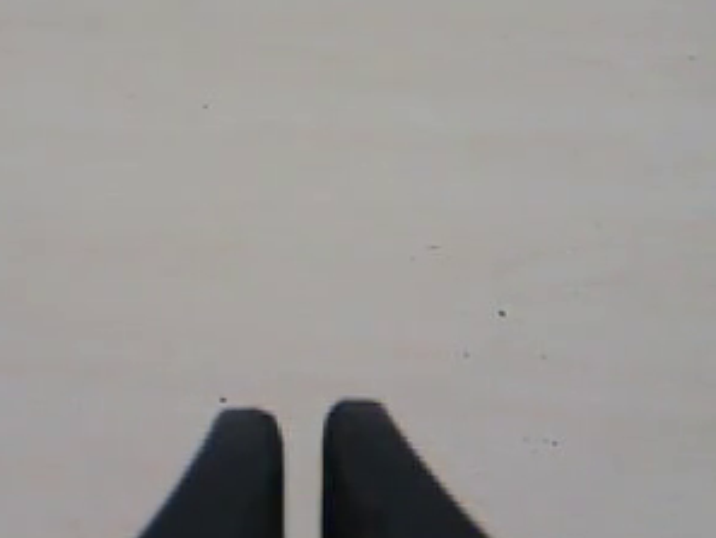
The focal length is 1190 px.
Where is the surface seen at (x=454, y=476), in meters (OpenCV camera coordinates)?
(0.028, 0.061, 0.359)

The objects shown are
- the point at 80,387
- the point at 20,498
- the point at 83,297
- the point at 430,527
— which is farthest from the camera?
the point at 83,297

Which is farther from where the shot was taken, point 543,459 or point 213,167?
point 213,167

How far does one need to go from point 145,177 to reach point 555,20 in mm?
225

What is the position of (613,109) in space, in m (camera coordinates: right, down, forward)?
(0.109, -0.069, 0.520)

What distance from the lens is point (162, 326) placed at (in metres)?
0.41

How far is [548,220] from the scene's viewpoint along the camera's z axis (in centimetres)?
45.7

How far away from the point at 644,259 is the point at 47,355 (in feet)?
0.70

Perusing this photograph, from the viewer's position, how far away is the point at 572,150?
496 millimetres

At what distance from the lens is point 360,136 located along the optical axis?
20.08 inches

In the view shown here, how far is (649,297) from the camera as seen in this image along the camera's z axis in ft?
1.38

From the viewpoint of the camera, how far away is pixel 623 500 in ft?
1.15

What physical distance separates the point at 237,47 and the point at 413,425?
272 mm

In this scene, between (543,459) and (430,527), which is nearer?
(430,527)

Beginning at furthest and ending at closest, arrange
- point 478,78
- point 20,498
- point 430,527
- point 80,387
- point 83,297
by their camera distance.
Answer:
point 478,78 > point 83,297 > point 80,387 > point 20,498 > point 430,527

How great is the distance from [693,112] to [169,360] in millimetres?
254

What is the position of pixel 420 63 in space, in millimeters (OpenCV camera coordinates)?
(29, -97, 560)

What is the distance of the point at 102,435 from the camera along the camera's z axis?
0.37 meters

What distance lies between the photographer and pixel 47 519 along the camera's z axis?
0.35m

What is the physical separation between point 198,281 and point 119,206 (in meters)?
0.06

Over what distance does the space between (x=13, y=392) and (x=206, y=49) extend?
0.24 metres

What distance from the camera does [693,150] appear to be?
1.616ft

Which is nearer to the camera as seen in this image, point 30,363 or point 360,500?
point 360,500
